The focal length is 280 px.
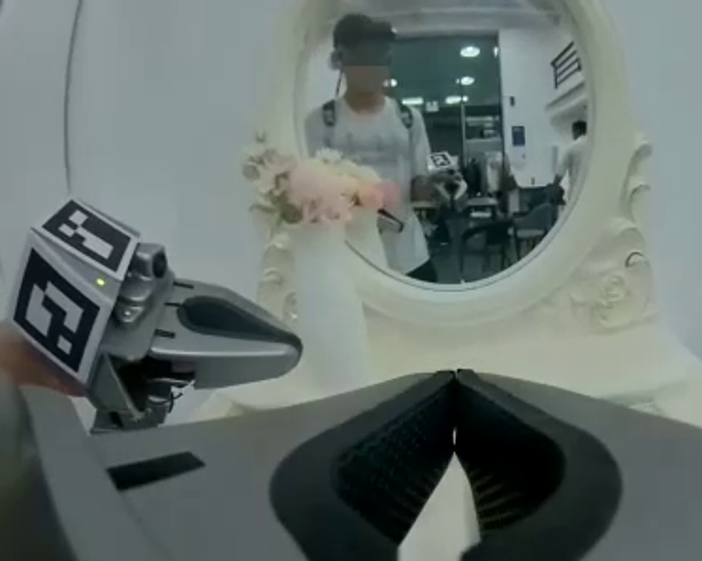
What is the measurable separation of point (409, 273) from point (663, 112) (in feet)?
1.61

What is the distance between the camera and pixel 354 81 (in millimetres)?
376

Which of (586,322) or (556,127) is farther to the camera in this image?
(586,322)

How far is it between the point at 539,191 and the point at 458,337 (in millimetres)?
266

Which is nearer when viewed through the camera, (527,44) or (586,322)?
(527,44)

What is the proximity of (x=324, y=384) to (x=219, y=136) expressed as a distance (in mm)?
422

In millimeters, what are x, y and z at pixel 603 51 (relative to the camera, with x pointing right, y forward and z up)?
(320, 206, 313)

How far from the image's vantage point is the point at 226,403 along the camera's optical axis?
45.9 cm

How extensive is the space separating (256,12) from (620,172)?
0.61 m

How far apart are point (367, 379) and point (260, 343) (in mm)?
237

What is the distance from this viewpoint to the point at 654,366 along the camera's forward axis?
0.26 metres

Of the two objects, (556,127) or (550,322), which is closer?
(556,127)

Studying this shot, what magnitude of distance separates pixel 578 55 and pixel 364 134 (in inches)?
14.15

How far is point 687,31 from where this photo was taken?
12.8 cm

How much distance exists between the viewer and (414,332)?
44.3 centimetres

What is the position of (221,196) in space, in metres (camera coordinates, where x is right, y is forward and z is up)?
(-0.240, 0.518, 0.141)

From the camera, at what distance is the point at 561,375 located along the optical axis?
1.050ft

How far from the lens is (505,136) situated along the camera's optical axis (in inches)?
13.61

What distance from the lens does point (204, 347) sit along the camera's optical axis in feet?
0.64

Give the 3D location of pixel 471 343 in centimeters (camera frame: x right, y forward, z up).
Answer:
(18.2, 42.4, -10.5)

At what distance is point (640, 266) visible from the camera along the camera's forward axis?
0.941 feet
